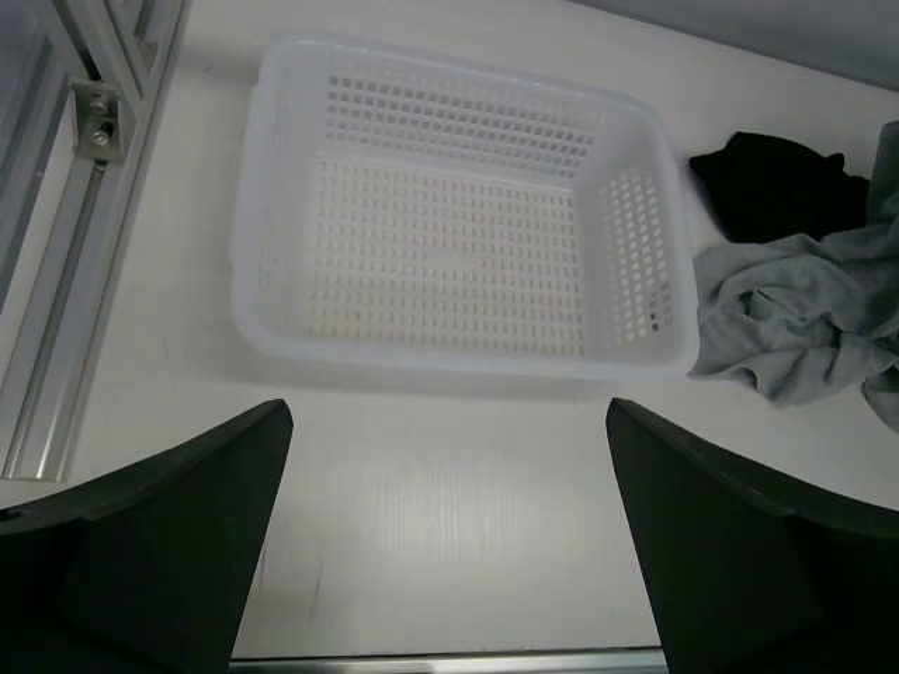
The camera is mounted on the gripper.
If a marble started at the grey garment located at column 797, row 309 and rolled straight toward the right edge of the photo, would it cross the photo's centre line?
No

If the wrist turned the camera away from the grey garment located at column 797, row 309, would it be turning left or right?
Left

